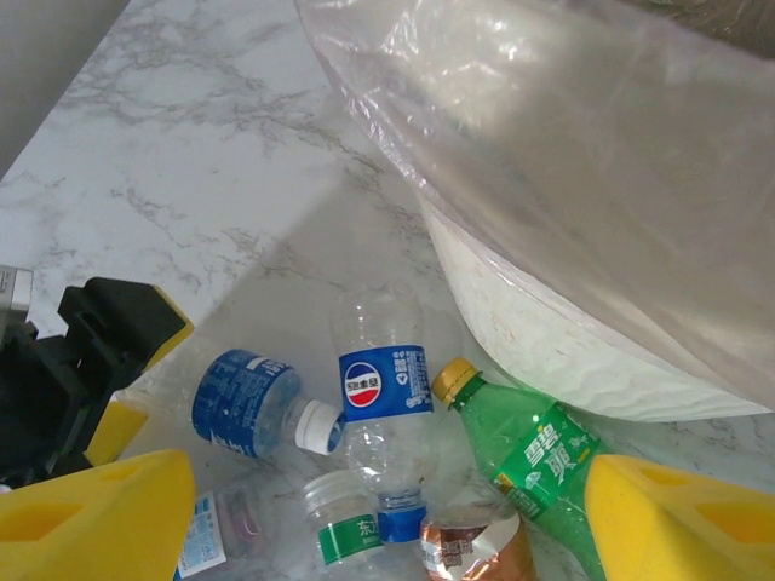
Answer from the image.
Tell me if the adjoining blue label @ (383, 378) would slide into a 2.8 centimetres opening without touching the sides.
no
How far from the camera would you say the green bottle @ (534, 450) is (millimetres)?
about 254 millimetres
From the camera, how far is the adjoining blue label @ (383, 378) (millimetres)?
about 284 millimetres
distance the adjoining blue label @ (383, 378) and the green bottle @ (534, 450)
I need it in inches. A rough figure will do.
about 4 inches
